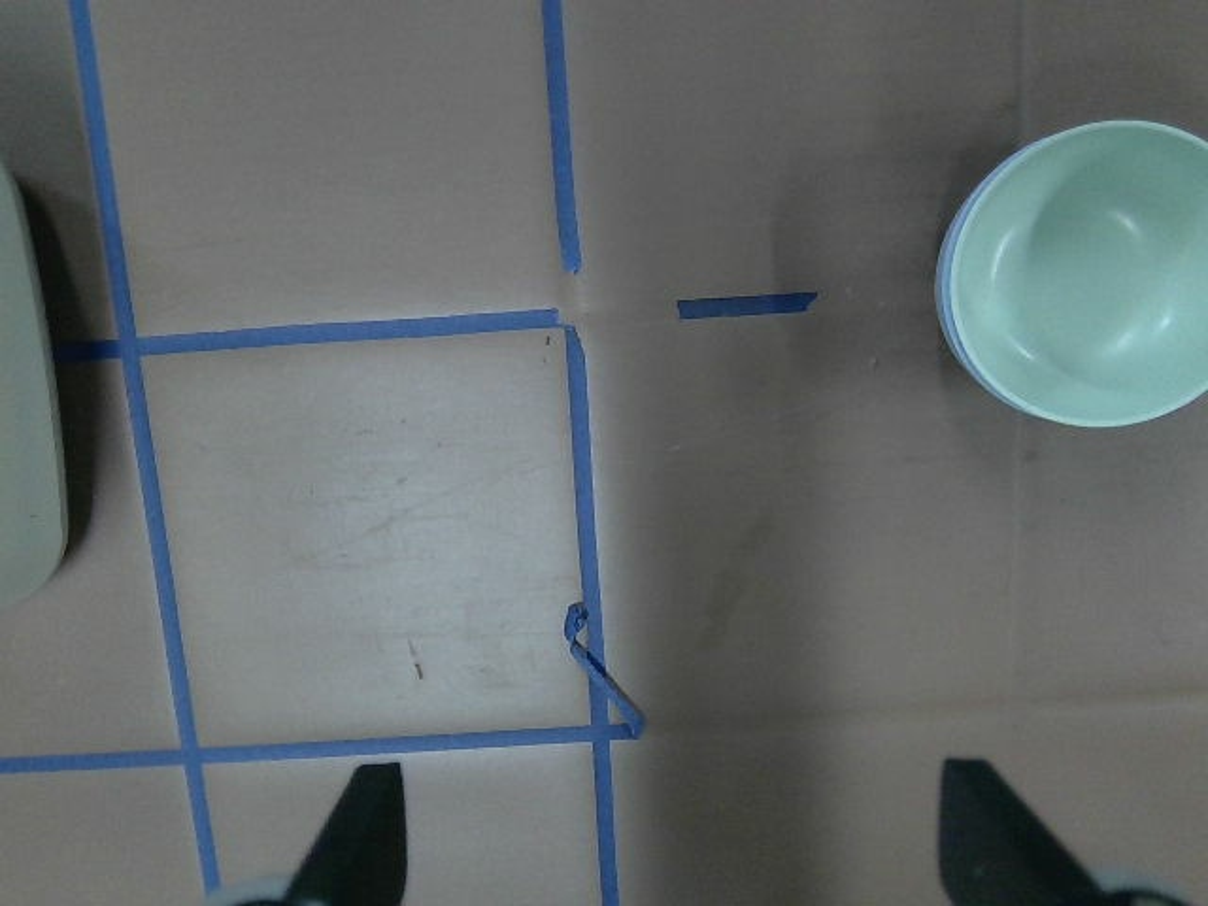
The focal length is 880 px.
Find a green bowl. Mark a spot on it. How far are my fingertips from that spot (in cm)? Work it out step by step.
Where the fingertips would meet: at (676, 770), depth ≈ 16.0 cm
Green bowl: at (1071, 282), depth ≈ 44.8 cm
Forward = object depth - fingertip depth = 44.8 - 16.0 = 28.8 cm
Right of the fingertips ≈ 22.5 cm
Down from the fingertips ≈ -14.7 cm
Distance = √(forward² + right² + down²) = √(28.8² + 22.5² + (-14.7)²) = 39.4 cm
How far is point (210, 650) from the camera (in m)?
0.493
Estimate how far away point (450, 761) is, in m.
0.505
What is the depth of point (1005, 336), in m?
0.451
